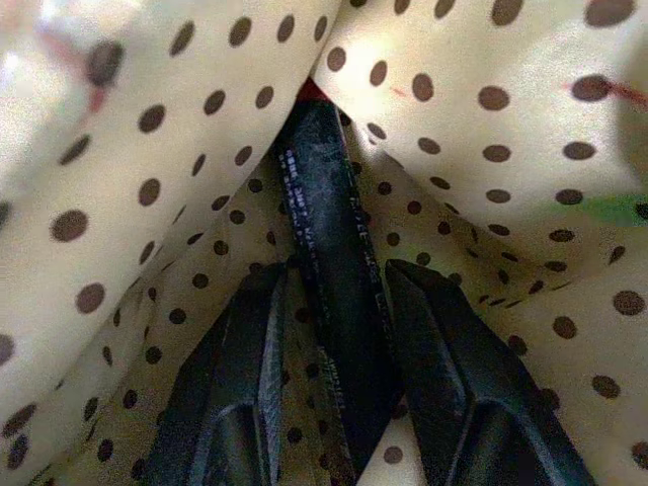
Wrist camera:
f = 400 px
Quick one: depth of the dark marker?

3.8 in

